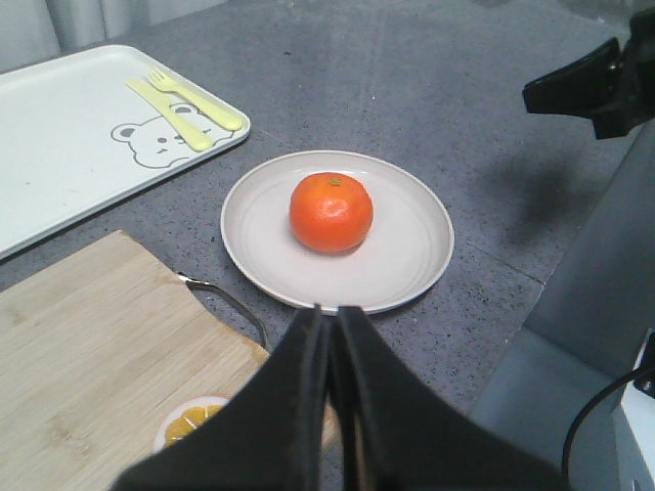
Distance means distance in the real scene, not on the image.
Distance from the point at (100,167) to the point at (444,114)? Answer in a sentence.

The vector from the point at (444,114) to the point at (100,167) has a length of 39.9 cm.

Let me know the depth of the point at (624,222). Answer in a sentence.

The camera is separated from the point at (624,222) by 108.5 cm.

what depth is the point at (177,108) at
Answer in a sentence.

The point at (177,108) has a depth from the camera of 57.2 cm.

